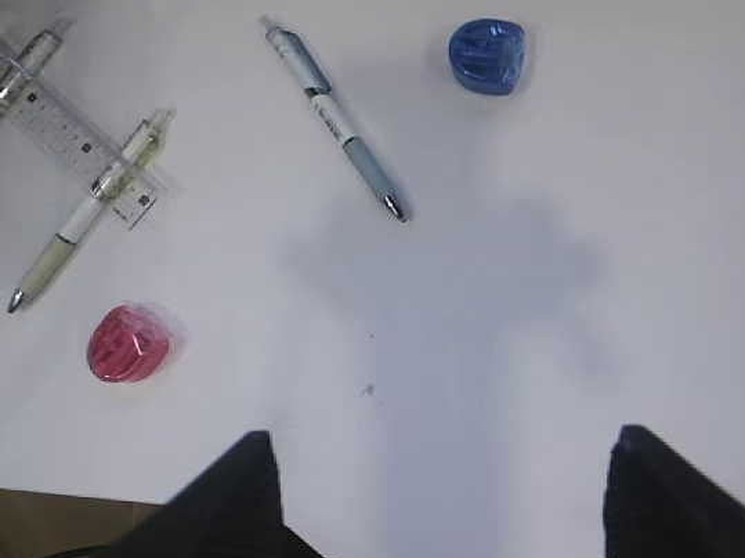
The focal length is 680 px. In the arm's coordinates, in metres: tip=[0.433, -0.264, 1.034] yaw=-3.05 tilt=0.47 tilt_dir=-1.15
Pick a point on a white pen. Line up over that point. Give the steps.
White pen: at (143, 144)
Going straight down, the gripper lands at: (503, 357)
Offset right in the picture ≈ -0.211 m
Offset up in the picture ≈ 0.124 m
Picture right, in the arm's axes = (cos(yaw), sin(yaw)) = (cos(-3.05), sin(-3.05)) = (-0.996, -0.091)
Picture up, in the arm's axes = (-sin(yaw), cos(yaw)) = (0.091, -0.996)
Move = offset right * picture right + offset up * picture up = -0.211 * (-0.996, -0.091) + 0.124 * (0.091, -0.996) = (0.221, -0.104) m
Goal = tip + move = (0.433, -0.264) + (0.221, -0.104) = (0.654, -0.368) m
Length of the move = sqrt(0.221^2 + (-0.104)^2) = 0.244 m
Already lined up (within 0.02 m)? 0.244 >= 0.02, so no
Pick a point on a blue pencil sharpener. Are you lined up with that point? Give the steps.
Blue pencil sharpener: at (487, 49)
Going straight down, the gripper lands at: (503, 357)
Offset right in the picture ≈ -0.009 m
Offset up in the picture ≈ 0.168 m
Picture right, in the arm's axes = (cos(yaw), sin(yaw)) = (cos(-3.05), sin(-3.05)) = (-0.996, -0.091)
Picture up, in the arm's axes = (-sin(yaw), cos(yaw)) = (0.091, -0.996)
Move = offset right * picture right + offset up * picture up = -0.009 * (-0.996, -0.091) + 0.168 * (0.091, -0.996) = (0.024, -0.167) m
Goal = tip + move = (0.433, -0.264) + (0.024, -0.167) = (0.457, -0.431) m
Length of the move = sqrt(0.024^2 + (-0.167)^2) = 0.169 m
Lined up (within 0.02 m)? 0.169 >= 0.02, so no
